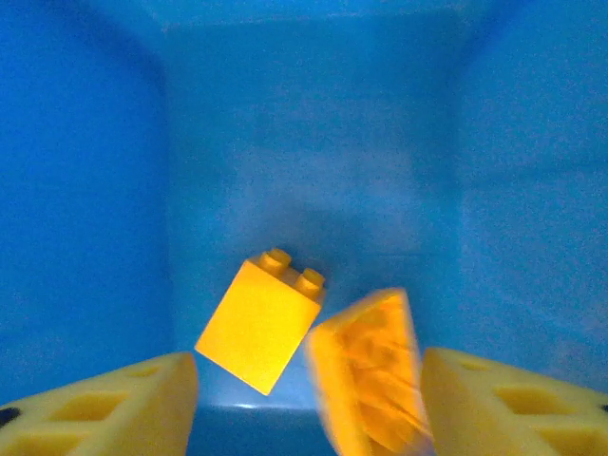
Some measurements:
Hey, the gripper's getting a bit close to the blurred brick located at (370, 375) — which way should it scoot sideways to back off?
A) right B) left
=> B
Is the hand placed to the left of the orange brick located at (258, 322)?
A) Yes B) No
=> B
